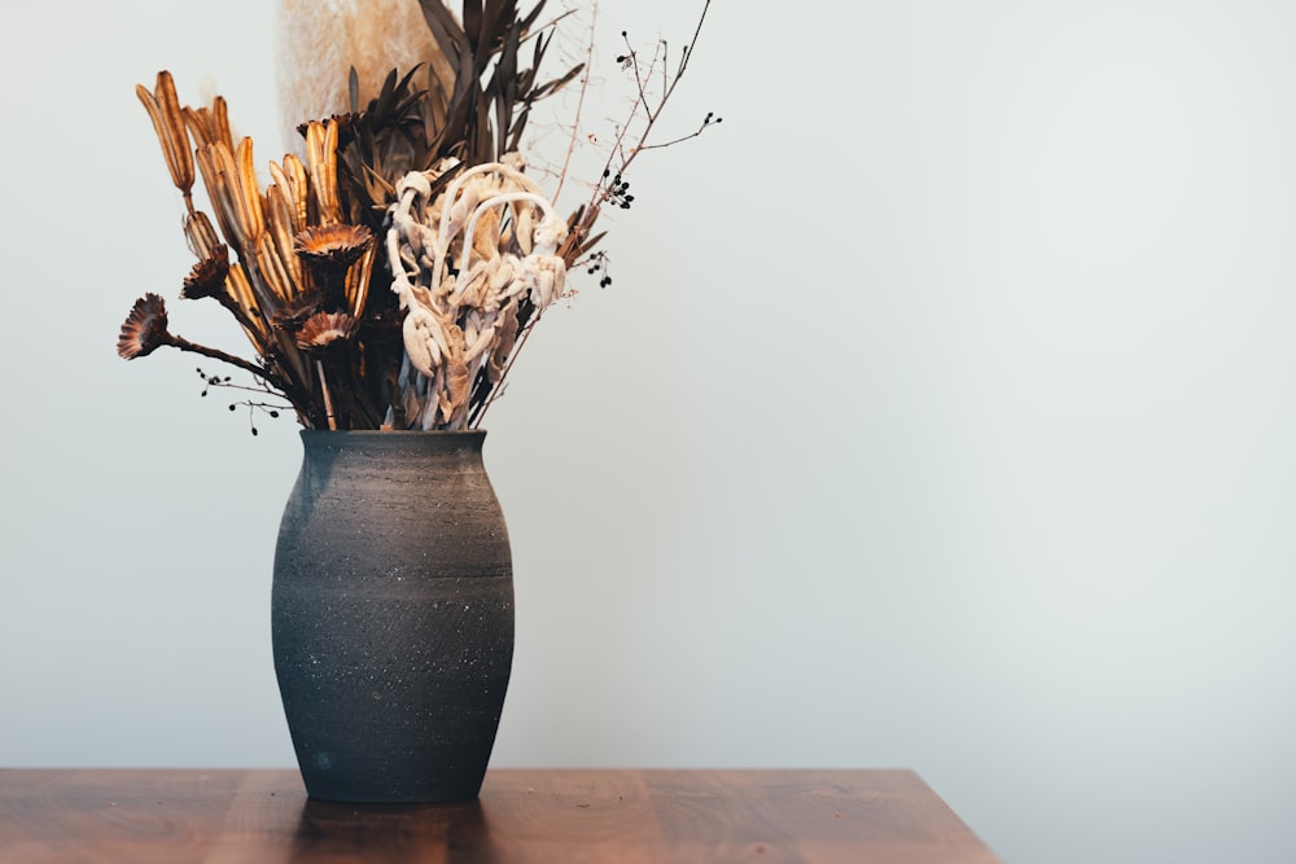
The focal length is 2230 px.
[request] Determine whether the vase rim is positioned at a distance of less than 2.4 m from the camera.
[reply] Yes
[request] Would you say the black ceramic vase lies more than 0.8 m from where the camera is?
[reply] Yes
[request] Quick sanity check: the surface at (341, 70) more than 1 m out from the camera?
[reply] Yes
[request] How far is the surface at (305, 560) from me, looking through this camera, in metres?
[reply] Approximately 1.4 m.
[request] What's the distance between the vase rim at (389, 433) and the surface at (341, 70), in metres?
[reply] Roughly 0.3 m in a straight line.
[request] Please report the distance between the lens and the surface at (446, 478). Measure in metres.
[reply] Close to 1.5 m.
